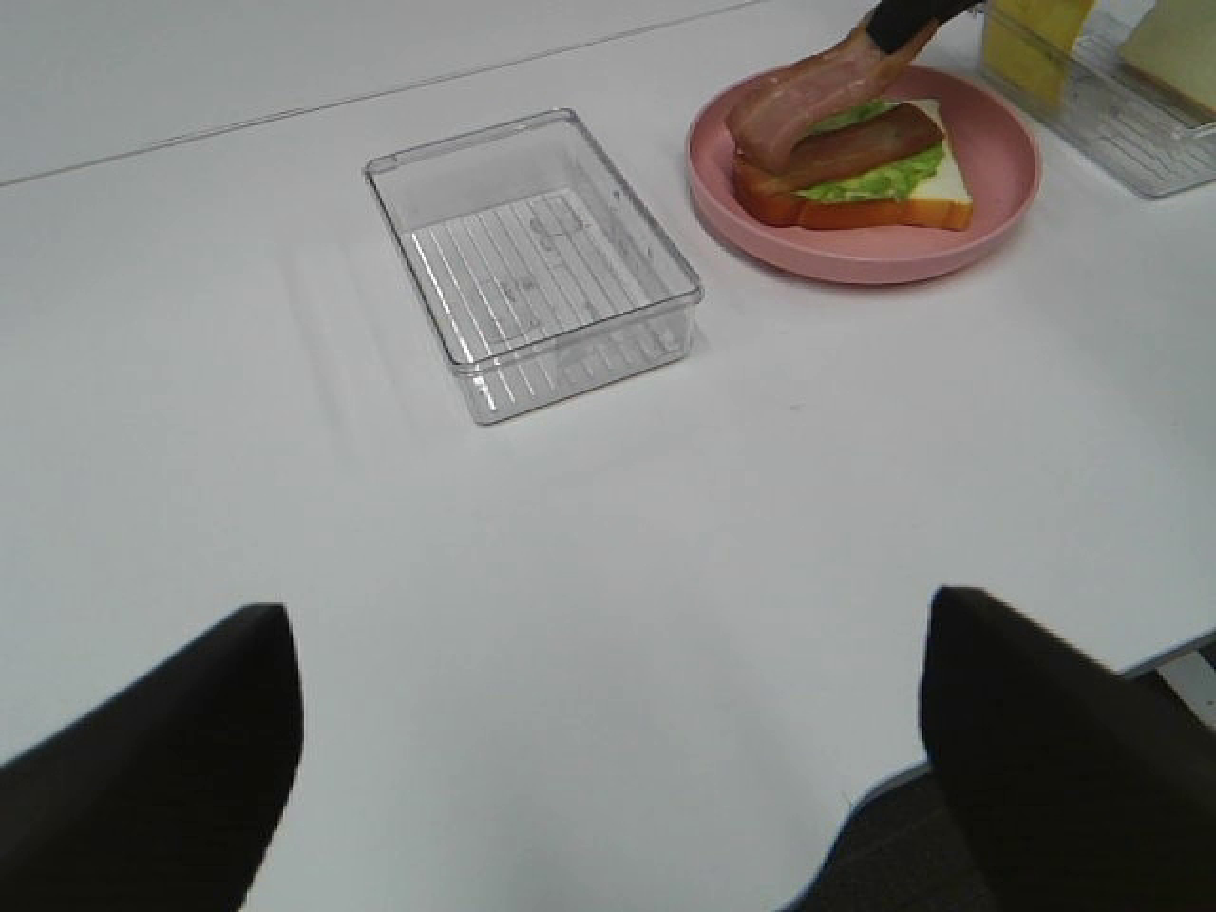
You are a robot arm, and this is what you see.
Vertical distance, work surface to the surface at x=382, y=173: 4 cm
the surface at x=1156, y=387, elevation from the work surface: 0 cm
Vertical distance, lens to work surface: 36 cm
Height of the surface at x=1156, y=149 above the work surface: 3 cm
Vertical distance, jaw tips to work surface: 25 cm
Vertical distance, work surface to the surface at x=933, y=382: 0 cm
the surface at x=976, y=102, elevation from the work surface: 3 cm
